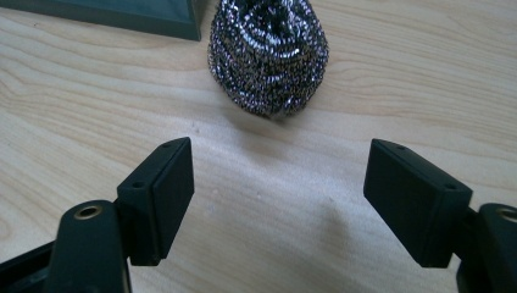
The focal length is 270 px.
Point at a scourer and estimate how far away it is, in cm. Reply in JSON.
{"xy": [268, 54], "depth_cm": 10.8}
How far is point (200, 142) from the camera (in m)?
0.14
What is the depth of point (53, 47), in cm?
16.5
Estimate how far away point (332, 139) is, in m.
0.14
